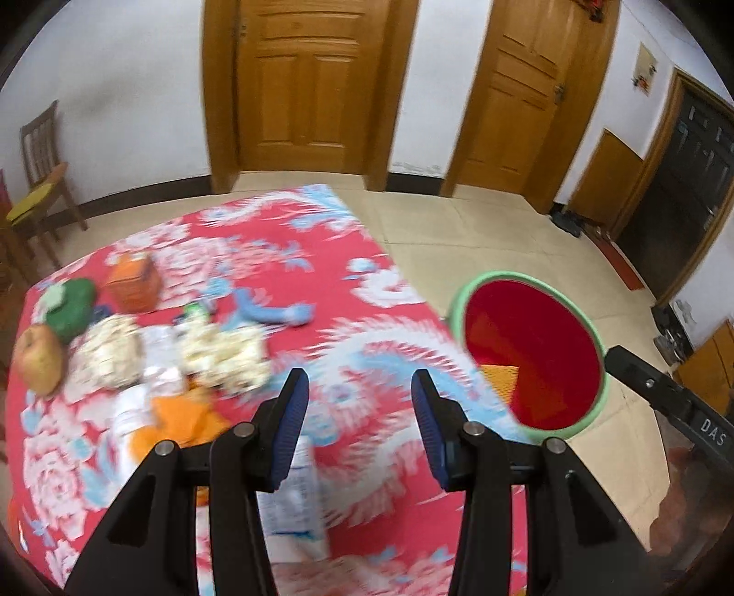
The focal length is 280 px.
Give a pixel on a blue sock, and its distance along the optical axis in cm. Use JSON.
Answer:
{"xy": [275, 312], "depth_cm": 23.7}

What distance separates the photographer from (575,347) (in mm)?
339

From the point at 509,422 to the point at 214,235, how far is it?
0.381 m

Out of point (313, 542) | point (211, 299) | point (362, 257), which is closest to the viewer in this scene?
point (313, 542)

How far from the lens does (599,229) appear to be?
5.695 ft

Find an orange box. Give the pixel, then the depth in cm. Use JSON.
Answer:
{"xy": [133, 282], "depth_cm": 19.7}

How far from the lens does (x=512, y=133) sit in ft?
4.834

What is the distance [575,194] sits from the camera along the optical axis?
1.610 m

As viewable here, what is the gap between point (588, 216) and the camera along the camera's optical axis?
175.9cm

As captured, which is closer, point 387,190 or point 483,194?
point 387,190

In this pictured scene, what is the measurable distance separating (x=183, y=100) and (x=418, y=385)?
1.570m

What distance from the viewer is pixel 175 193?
127.6 cm

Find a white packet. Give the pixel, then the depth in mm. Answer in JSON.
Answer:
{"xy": [294, 509], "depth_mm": 135}

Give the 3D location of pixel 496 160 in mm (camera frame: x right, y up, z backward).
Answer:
(932, 1009, -1643)

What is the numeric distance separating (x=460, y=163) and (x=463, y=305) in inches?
57.27

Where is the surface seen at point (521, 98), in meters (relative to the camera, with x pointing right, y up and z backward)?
(1.026, 1.335, -1.253)

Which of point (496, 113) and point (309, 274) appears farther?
point (496, 113)

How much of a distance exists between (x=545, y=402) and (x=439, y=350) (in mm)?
315

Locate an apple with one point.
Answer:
[39, 360]

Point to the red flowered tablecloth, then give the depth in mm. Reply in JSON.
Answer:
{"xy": [257, 243], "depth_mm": 312}

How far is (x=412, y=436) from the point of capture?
0.194m

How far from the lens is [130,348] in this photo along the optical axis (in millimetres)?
175
